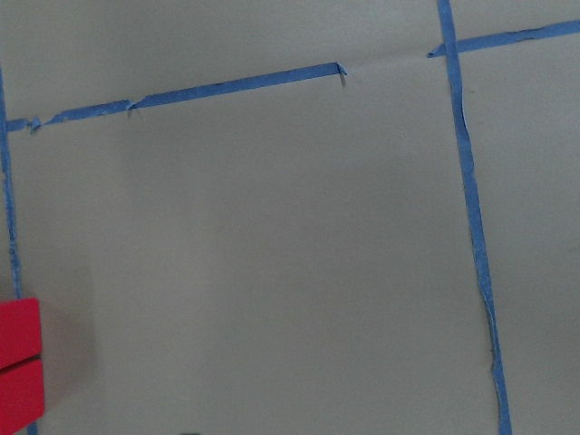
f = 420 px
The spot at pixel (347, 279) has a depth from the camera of 34.1 centimeters.
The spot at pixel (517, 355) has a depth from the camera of 32.4 centimeters.
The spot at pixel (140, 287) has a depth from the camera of 36.2 centimeters.
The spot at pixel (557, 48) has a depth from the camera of 32.7 centimeters.
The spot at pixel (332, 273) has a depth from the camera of 34.3 centimeters.
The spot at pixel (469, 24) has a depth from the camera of 33.6 centimeters.
